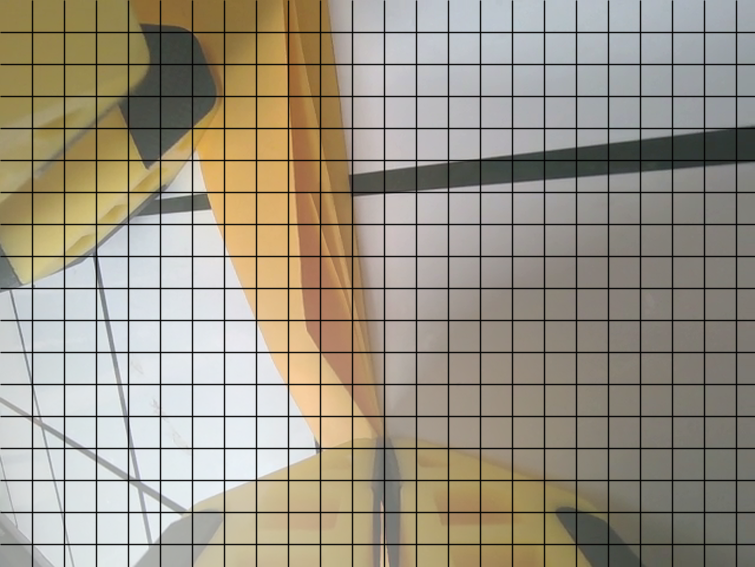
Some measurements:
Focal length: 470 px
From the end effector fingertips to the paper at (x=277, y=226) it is 5.2 cm.
